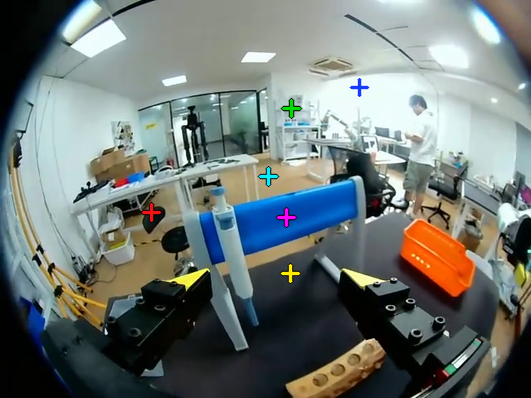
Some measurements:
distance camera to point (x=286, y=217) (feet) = 0.8
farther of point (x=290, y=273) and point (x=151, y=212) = point (x=151, y=212)
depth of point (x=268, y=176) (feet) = 11.8
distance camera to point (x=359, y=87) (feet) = 13.0
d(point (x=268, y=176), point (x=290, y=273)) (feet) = 10.7
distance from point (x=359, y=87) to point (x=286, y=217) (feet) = 19.0
